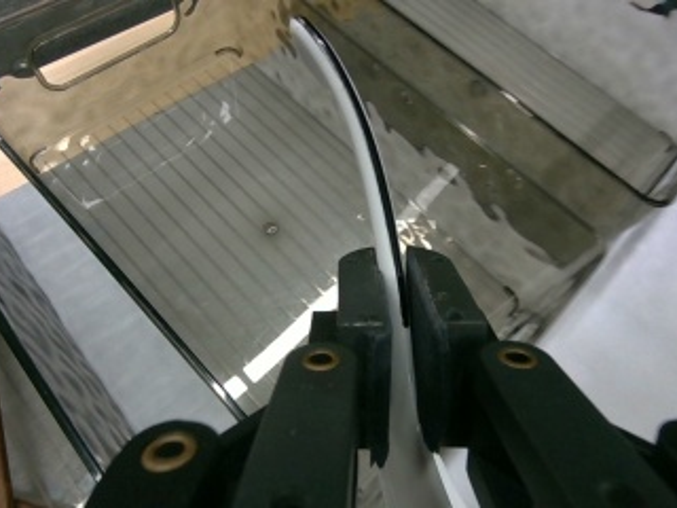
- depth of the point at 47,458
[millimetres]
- Approximately 201mm.
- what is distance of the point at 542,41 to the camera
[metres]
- 0.343m.
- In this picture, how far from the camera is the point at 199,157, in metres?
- Roughly 0.274m.
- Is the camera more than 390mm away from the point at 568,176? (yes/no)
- no
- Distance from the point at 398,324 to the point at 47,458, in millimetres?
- approx 190mm
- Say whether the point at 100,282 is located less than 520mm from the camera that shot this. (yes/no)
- yes
